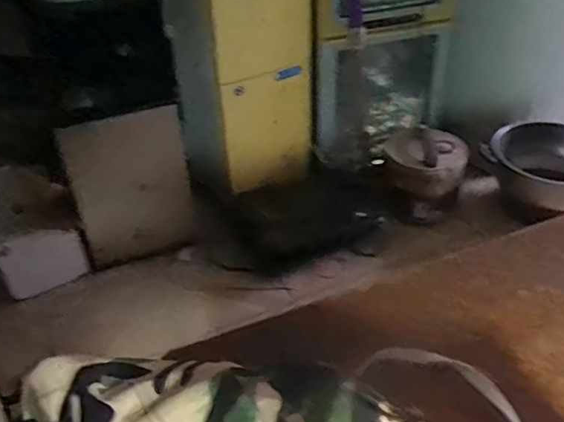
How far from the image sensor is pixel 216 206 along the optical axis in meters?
1.587

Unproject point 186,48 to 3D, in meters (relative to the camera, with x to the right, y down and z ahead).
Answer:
(-0.209, -0.357, 1.307)

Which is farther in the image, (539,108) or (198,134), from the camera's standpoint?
(539,108)

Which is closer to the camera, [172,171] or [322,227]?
[172,171]

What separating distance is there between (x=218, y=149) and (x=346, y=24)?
1.439 feet

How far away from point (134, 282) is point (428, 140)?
2.971ft

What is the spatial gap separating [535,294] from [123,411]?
32.1cm

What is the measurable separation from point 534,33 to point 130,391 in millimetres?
1707

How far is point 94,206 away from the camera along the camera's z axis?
1.364 m

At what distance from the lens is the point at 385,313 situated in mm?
460

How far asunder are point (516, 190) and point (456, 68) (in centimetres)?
41.4

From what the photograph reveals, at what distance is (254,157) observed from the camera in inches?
68.52

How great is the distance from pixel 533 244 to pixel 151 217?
113.0cm

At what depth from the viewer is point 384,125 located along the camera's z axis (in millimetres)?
2003

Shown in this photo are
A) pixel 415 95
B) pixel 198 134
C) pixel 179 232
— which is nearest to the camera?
pixel 198 134

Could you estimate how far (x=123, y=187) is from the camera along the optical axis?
137.1 cm

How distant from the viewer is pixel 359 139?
167.5 centimetres

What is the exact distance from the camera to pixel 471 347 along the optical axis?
430 millimetres

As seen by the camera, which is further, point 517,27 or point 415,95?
point 415,95

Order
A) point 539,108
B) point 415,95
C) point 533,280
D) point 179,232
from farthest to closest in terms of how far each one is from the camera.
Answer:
point 415,95, point 539,108, point 179,232, point 533,280

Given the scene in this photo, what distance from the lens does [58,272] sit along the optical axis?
1471 mm

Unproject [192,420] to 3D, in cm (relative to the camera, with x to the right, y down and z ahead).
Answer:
(-4.7, 10.9, 30.8)

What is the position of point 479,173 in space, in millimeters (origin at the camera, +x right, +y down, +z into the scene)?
(612, -116, 1844)
